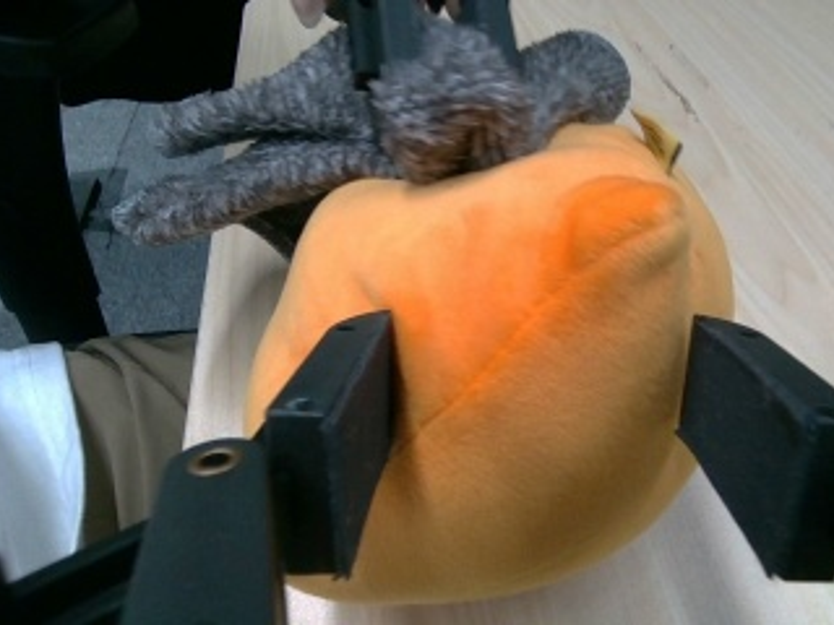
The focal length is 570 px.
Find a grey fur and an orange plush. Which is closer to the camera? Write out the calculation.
Grey fur: at (454, 113), depth ≈ 12.0 cm
Orange plush: at (540, 264), depth ≈ 8.7 cm
Comparison: 8.7 < 12.0
Answer: orange plush
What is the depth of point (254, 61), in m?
0.354
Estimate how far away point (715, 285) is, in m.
0.120
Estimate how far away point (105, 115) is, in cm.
143.2
